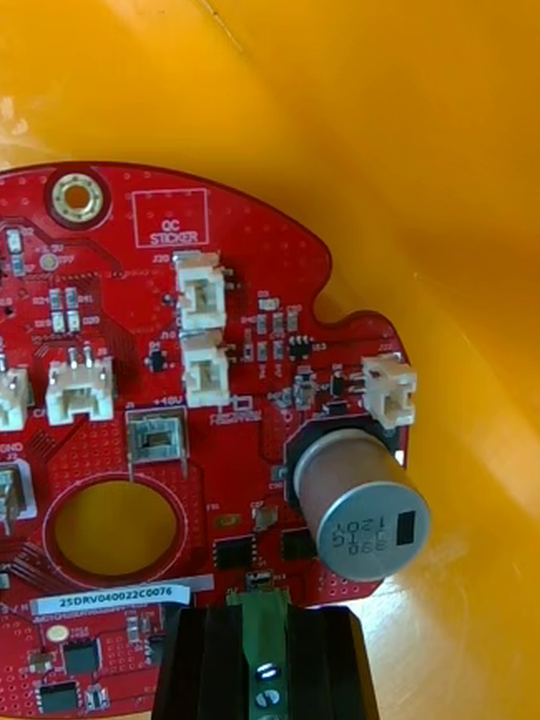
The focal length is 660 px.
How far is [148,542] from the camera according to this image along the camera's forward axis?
0.104 m

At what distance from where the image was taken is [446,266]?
10.2 cm

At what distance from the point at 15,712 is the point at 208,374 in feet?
0.212

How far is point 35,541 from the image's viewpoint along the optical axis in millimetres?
97

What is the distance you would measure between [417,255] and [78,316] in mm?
53

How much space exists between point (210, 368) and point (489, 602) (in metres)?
0.074

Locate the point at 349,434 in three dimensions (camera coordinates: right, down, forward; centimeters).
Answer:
(1.2, 1.1, 9.6)

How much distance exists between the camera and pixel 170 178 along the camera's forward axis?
0.277 feet

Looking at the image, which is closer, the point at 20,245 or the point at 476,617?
the point at 20,245

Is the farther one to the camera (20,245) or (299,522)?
(299,522)

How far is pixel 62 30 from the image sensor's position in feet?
0.286

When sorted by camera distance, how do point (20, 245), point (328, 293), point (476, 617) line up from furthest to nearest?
point (476, 617), point (328, 293), point (20, 245)

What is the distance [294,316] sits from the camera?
9.4cm

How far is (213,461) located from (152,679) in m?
0.040

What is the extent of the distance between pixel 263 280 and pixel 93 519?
45mm

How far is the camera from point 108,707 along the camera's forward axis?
10.9 cm

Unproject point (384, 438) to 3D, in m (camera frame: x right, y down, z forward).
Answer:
(0.017, 0.012, 0.099)

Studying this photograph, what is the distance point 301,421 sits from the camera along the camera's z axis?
0.098 meters

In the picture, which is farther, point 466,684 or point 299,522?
point 466,684

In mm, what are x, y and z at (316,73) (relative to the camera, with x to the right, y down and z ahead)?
(7, -40, 90)

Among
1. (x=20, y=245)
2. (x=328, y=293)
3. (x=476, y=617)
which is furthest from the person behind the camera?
(x=476, y=617)

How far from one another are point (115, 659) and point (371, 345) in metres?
0.065

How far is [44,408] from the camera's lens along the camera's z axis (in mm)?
89
